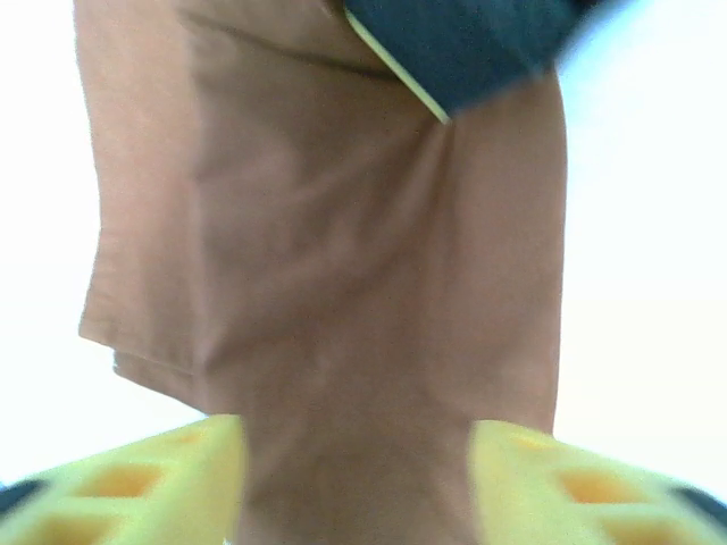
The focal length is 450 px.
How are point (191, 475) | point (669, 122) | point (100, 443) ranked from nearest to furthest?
point (191, 475) < point (669, 122) < point (100, 443)

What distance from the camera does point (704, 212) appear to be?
5.52 inches

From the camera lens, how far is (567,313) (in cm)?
16.7

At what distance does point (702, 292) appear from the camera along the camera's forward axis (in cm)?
14.5

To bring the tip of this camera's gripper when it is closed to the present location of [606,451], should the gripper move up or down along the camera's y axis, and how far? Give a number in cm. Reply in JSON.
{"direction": "down", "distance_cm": 3.3}

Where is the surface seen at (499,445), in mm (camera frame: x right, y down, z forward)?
(25, 29, 77)

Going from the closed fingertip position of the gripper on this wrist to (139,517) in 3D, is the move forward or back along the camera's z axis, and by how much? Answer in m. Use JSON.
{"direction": "back", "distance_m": 0.037}

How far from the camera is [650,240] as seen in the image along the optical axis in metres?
0.149

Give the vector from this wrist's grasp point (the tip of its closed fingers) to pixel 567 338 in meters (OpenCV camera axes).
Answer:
(0.080, -0.010, 0.076)

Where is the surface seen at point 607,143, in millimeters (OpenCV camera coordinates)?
(85, -45, 149)

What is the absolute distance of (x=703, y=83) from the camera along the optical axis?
13.4 centimetres

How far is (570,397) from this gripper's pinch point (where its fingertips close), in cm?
11.6

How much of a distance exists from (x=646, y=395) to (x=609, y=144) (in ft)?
0.296

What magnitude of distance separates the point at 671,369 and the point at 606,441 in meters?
0.038

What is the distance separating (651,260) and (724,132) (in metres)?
0.043

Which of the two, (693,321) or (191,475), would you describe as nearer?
(191,475)

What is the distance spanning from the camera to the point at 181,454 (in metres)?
0.074

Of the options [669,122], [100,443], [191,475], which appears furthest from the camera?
[100,443]

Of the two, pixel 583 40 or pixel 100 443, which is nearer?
pixel 583 40

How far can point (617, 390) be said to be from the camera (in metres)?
0.164

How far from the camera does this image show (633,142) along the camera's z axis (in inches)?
5.73

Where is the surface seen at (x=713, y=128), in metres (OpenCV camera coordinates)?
(0.109, -0.045, 0.135)

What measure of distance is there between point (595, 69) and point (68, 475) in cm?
17.6

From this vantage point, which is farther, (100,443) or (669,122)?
(100,443)

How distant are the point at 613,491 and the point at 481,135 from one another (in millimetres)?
118

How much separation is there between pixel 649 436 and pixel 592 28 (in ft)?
0.472

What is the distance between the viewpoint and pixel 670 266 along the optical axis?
148 mm
